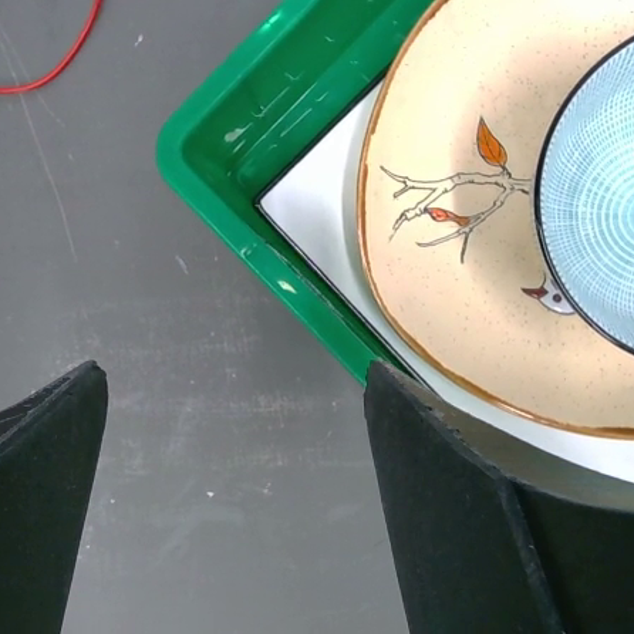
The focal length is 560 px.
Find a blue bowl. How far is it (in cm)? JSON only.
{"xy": [620, 175], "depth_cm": 20.7}
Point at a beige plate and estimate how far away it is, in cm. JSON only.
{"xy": [481, 78], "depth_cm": 23.2}
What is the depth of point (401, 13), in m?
0.261
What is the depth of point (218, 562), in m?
0.289
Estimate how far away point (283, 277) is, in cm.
21.7
